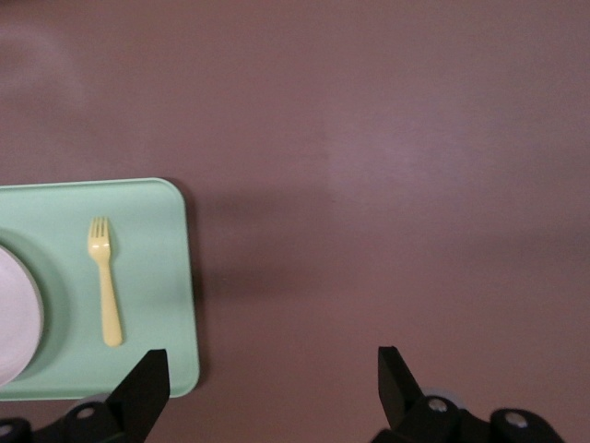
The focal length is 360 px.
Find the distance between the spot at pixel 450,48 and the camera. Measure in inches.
14.9 inches
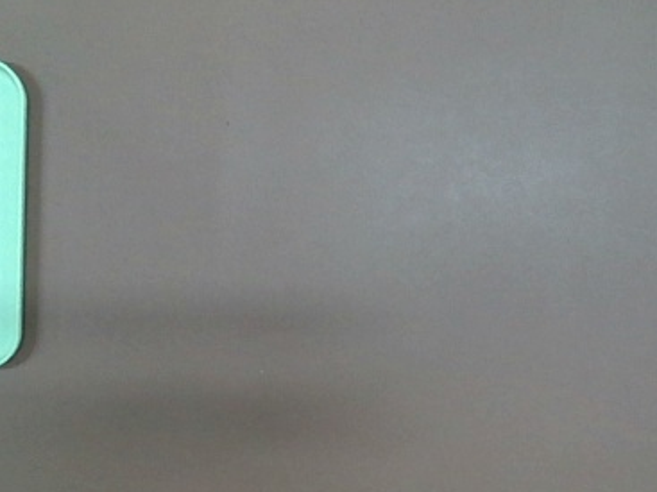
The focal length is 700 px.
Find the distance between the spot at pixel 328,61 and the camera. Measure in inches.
23.5 inches
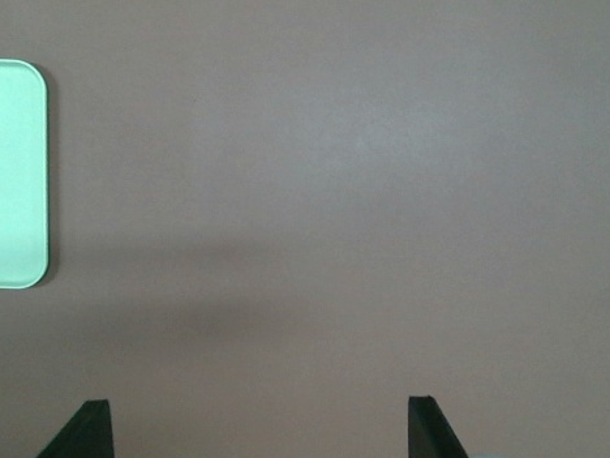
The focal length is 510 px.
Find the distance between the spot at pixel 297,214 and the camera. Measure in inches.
23.6 inches
